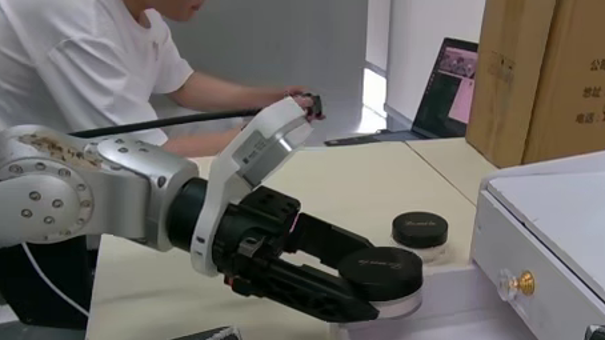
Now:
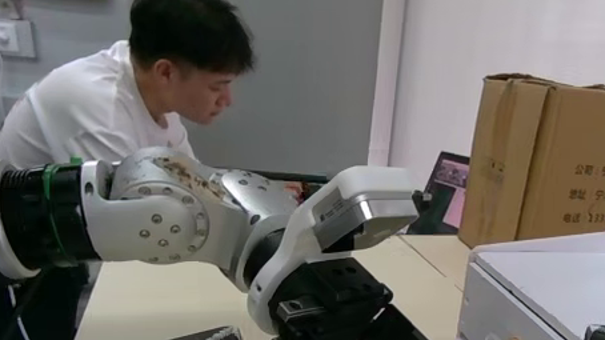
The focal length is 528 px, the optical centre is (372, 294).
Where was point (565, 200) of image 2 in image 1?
[579, 99]
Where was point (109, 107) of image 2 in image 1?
[89, 10]
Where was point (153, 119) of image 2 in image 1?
[135, 19]
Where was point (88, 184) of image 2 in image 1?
moved
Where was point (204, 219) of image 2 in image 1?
moved
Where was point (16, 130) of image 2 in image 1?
out of view
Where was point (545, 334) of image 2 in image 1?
[558, 270]
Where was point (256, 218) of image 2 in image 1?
moved
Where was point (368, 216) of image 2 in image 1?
moved
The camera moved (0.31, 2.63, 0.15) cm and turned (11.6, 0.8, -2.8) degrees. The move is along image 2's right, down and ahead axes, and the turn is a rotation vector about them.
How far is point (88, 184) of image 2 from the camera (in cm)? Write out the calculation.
Match in image 1: it moved, so can't triangulate
Depth by eye ≈ 27.7 cm
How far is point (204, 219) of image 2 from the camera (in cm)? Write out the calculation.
Match in image 1: it moved, so can't triangulate
Depth by eye ≈ 28.8 cm
